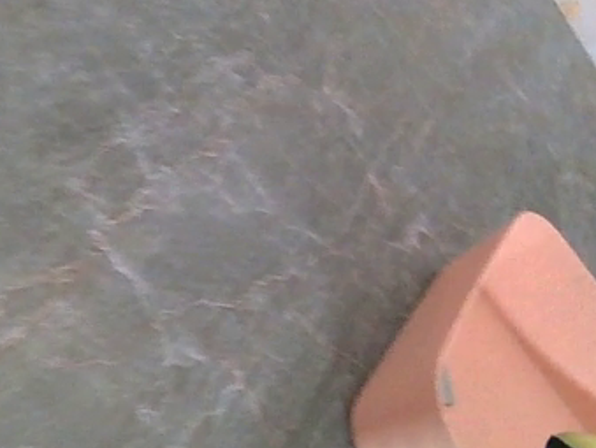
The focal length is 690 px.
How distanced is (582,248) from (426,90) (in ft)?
0.444

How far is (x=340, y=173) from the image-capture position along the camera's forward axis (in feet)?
0.955

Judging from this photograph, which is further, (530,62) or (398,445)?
(530,62)

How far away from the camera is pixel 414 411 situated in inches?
8.20

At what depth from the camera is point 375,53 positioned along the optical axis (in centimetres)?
35.4

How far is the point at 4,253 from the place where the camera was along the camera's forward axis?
178 millimetres

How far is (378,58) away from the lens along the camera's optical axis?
0.354 meters

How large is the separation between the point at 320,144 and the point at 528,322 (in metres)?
0.122

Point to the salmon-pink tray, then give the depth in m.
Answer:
(505, 390), 0.301 m

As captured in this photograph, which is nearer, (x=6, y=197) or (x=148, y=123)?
(x=6, y=197)

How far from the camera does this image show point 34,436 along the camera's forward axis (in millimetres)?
164

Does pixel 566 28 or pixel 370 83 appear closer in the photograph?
pixel 370 83

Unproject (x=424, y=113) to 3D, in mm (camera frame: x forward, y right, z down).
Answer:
(360, 64, -57)

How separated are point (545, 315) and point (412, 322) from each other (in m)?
0.080

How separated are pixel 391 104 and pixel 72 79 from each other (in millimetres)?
172

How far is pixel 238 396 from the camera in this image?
0.210 metres

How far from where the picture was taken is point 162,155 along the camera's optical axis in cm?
23.0

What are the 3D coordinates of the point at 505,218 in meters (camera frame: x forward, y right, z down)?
(0.369, 0.106, -0.003)
